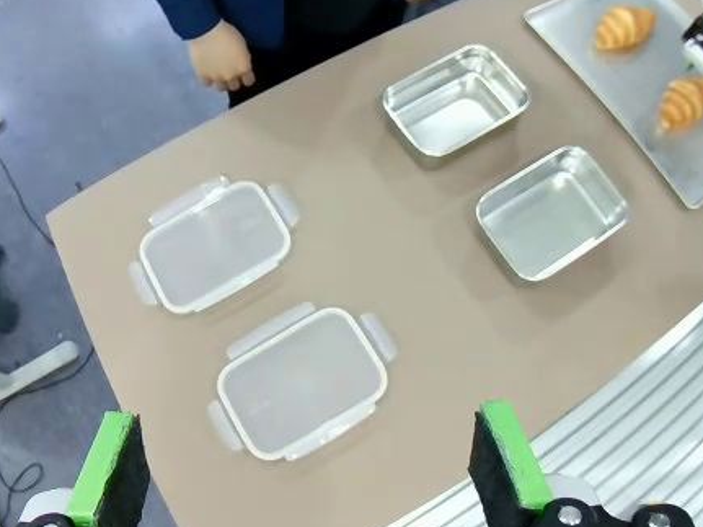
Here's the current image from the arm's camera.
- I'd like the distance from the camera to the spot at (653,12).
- Around 85.2 centimetres
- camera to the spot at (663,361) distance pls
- Around 82.8 centimetres
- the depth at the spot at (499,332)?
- Around 71.3 centimetres
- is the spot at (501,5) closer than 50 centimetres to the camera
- No
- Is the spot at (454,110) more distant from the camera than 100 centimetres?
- No
